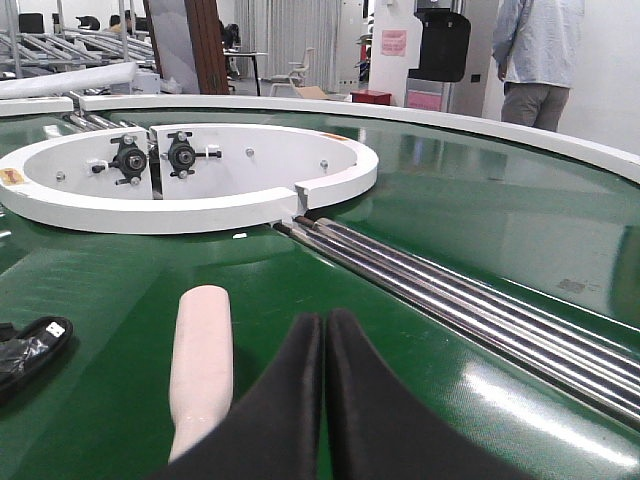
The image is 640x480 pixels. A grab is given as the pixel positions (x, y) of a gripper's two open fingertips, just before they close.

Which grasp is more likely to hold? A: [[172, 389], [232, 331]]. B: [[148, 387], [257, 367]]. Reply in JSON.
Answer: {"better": "B", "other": "too_narrow"}

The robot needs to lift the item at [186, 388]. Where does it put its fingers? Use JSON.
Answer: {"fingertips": [[156, 390], [250, 379]]}

